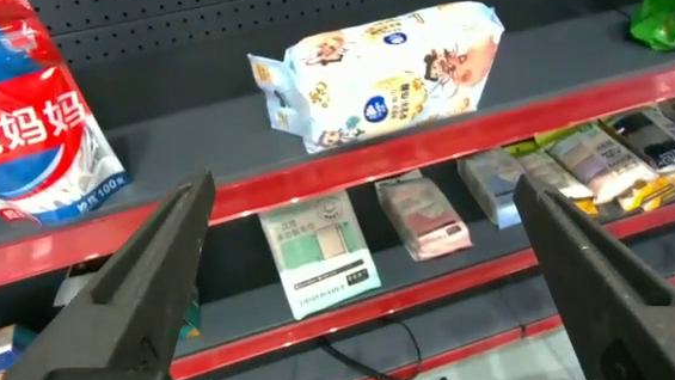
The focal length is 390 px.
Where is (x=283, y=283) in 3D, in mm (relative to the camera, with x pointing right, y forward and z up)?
(-94, 700, -168)

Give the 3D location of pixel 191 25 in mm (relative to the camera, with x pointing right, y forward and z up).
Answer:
(-206, 570, 233)

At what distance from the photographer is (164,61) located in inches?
22.31

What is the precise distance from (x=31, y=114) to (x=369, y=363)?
3.015 ft

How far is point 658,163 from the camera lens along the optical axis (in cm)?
81.4

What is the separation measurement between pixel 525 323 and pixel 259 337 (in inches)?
30.20

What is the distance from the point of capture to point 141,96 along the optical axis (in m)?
0.520

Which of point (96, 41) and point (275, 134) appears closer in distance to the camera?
point (275, 134)

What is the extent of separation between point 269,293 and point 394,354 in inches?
18.29

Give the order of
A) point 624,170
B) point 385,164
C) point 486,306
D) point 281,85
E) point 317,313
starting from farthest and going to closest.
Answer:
1. point 486,306
2. point 624,170
3. point 317,313
4. point 385,164
5. point 281,85

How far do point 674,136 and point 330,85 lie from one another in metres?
0.884

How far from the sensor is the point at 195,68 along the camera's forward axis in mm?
551

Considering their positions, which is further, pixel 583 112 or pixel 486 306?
pixel 486 306

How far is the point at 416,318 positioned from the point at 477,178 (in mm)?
452

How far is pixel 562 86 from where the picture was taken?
1.500 ft

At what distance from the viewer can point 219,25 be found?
1.907 feet

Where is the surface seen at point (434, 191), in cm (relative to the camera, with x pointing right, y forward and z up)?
(20.8, 84.4, -0.5)

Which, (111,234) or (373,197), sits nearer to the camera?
(111,234)

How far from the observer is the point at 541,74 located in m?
0.478

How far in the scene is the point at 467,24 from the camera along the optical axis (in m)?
0.391

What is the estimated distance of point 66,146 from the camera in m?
0.360

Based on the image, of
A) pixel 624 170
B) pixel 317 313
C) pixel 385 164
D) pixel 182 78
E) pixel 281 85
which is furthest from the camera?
pixel 624 170
